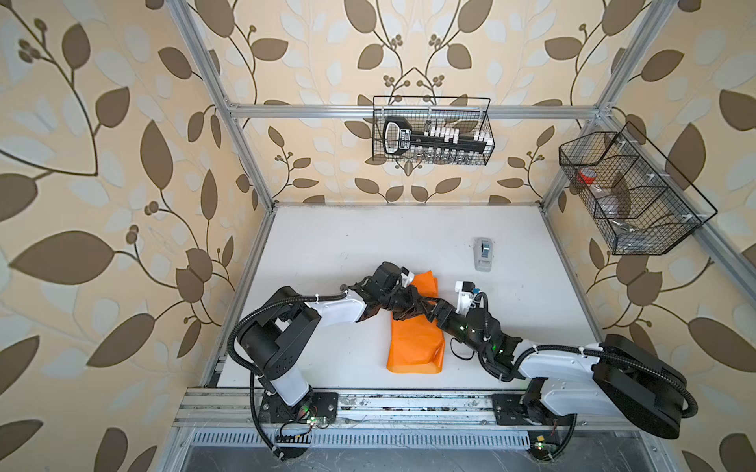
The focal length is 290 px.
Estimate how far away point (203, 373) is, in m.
0.86
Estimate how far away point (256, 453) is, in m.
0.70
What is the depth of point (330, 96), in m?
0.92
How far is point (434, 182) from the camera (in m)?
1.17
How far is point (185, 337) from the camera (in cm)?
77.5
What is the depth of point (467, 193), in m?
1.22
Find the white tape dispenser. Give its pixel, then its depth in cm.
(483, 246), 102.6 cm
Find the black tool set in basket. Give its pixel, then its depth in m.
(399, 136), 0.849 m
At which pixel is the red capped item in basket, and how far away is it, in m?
(588, 174), 0.888 m
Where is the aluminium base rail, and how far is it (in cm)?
(191, 408), 76.7 cm
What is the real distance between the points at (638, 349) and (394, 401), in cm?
55.8
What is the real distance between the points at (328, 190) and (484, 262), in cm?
68.0
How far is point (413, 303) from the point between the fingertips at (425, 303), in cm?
7.7
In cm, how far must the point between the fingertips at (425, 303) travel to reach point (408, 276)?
9.2
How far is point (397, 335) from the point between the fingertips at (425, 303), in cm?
12.0
